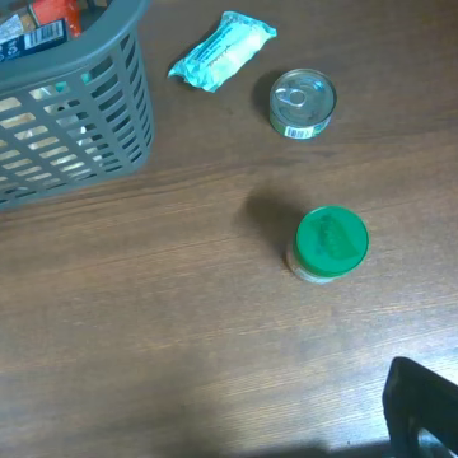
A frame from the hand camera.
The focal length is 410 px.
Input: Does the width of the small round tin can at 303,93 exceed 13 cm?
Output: no
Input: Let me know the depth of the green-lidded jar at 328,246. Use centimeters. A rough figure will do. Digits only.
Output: 38
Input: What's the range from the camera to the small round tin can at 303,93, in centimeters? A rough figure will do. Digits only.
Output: 48
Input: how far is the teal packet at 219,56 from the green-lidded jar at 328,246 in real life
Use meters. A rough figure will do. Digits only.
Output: 0.27
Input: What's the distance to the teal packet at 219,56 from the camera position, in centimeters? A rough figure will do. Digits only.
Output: 50
